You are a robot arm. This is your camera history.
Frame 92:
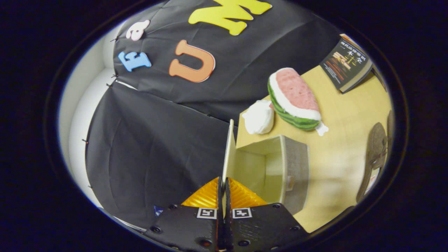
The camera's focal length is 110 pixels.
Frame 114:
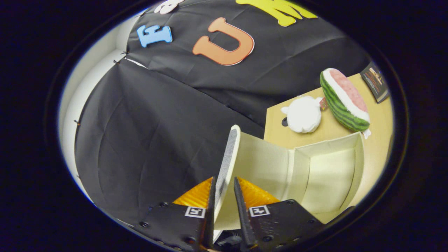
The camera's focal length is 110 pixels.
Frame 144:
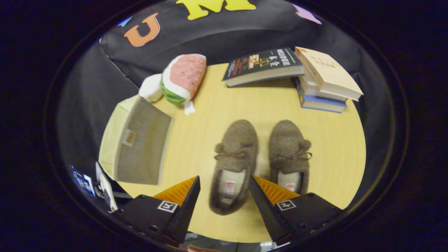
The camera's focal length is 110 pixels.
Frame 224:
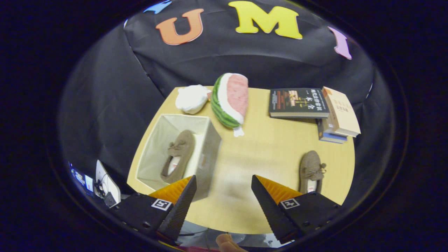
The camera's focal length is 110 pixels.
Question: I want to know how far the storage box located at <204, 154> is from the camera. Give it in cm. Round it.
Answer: 29

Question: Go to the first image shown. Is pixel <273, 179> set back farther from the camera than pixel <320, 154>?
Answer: yes

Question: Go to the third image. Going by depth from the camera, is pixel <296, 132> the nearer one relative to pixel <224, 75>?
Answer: yes

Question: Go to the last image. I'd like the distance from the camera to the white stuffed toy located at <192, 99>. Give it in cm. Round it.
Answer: 48

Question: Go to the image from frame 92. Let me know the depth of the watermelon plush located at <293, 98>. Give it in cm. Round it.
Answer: 29

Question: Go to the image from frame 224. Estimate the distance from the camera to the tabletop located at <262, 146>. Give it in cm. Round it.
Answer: 40

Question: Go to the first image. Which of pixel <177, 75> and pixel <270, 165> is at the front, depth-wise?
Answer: pixel <270, 165>

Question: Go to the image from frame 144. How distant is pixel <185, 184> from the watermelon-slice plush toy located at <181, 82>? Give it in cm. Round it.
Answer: 34

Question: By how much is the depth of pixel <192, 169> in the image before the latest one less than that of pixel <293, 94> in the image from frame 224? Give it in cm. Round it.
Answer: 16

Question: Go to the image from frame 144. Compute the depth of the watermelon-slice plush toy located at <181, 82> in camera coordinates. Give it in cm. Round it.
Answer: 32

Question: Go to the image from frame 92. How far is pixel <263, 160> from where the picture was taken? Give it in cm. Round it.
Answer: 43

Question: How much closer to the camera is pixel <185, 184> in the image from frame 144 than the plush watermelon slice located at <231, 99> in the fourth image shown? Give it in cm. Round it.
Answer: 29

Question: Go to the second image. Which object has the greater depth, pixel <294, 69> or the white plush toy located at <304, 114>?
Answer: pixel <294, 69>

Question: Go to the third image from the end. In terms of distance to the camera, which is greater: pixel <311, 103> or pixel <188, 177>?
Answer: pixel <188, 177>

